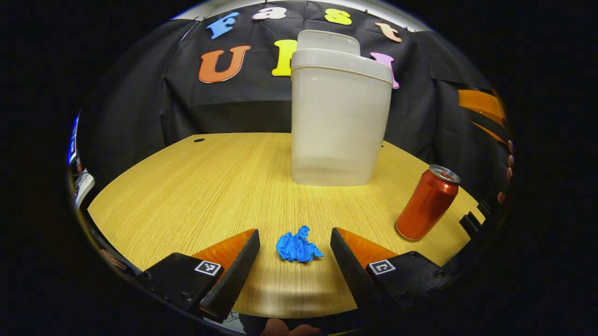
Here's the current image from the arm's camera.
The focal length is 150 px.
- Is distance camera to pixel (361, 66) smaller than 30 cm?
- yes
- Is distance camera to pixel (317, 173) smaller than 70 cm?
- yes
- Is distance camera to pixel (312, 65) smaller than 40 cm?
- yes
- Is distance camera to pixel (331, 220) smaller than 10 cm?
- no
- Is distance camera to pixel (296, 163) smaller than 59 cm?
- yes
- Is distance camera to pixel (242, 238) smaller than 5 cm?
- no
